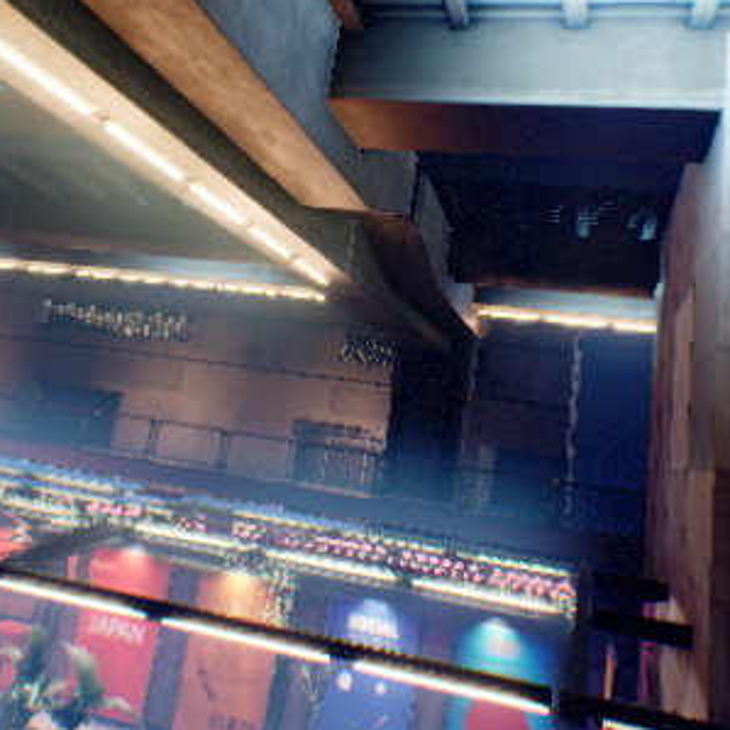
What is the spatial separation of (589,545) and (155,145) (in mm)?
15839

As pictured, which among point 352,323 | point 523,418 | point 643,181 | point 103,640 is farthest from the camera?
point 352,323

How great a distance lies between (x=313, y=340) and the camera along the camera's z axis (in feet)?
152

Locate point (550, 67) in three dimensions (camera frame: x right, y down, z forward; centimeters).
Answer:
(279, -449, 1105)

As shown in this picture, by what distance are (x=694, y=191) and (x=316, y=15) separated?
7.27 metres

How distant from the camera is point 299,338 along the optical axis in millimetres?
46643

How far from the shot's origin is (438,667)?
8.95 metres

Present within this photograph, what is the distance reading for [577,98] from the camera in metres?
10.9

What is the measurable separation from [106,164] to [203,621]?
56.6 ft

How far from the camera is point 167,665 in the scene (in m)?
24.3

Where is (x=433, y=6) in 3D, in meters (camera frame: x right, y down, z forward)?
(1.08, -5.70, 11.55)

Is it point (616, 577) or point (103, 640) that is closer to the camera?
point (616, 577)

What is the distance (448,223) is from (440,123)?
1007cm

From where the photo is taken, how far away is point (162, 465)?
2512 centimetres

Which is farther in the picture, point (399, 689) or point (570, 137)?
point (399, 689)

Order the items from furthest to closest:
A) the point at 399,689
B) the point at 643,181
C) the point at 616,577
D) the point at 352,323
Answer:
the point at 352,323, the point at 399,689, the point at 643,181, the point at 616,577

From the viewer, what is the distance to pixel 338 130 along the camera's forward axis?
12.6 m

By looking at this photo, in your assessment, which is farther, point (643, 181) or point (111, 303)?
point (111, 303)

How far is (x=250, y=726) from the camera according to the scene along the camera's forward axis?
76.4 ft

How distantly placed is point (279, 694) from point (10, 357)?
37.6 metres

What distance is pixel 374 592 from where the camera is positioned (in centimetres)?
2293

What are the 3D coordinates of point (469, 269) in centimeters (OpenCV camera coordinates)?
(307, -290, 2258)

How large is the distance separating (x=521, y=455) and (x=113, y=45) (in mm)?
43860
